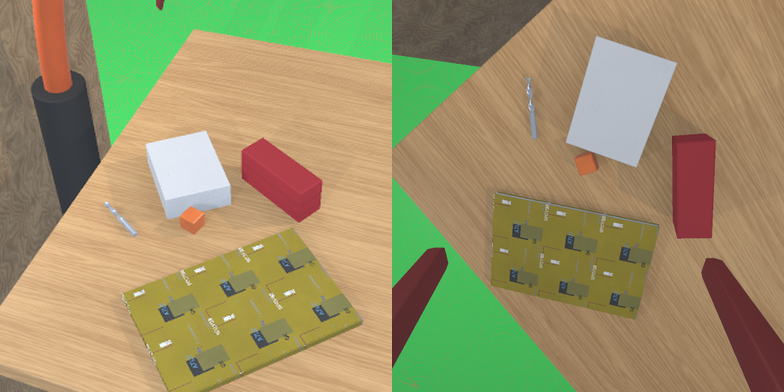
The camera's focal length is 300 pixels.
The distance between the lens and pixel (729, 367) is 19 inches.
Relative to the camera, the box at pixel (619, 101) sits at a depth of 13 inches.
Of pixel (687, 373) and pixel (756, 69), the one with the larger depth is pixel (687, 373).
